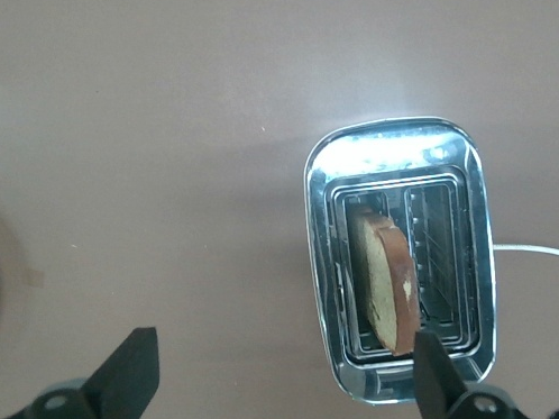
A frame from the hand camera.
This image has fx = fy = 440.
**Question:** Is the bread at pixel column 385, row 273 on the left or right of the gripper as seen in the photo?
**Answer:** Going by the photo, right.

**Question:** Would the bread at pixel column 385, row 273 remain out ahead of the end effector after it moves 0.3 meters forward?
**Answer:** nope

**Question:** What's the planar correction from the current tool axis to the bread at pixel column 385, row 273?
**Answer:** Move the gripper 0.062 meters right and 0.028 meters down.

